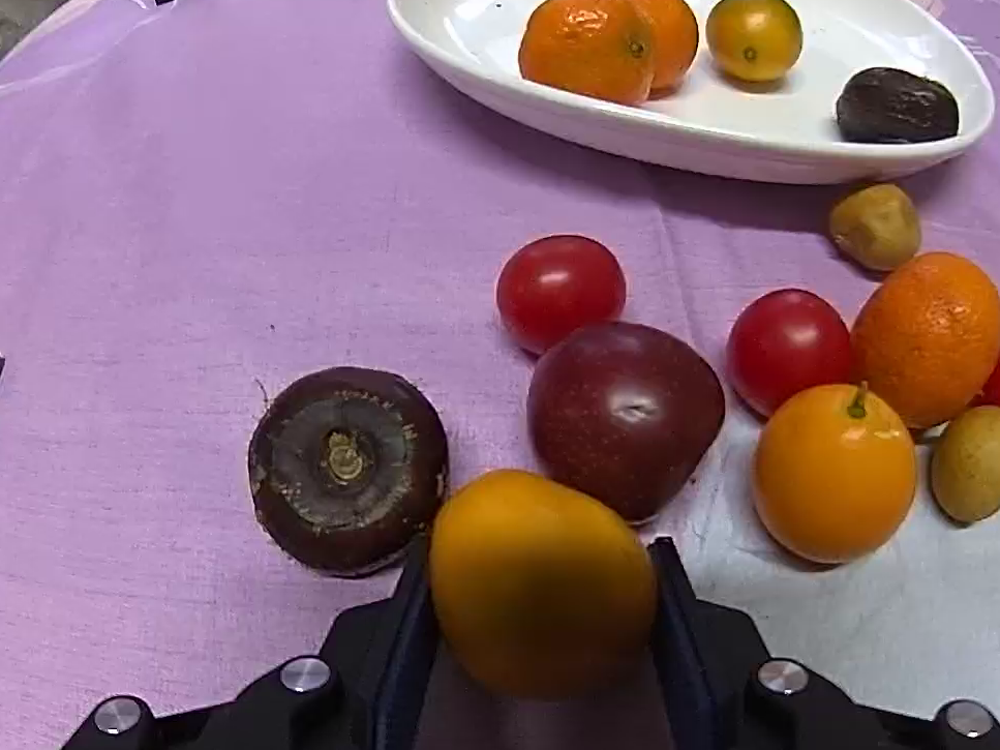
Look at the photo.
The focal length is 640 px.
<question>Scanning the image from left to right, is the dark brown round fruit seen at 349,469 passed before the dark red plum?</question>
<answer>yes</answer>
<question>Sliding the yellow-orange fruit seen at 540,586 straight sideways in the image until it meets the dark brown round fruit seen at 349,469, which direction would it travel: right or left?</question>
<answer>left</answer>
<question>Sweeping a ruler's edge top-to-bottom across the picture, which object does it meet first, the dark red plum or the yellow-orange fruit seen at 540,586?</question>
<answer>the dark red plum</answer>
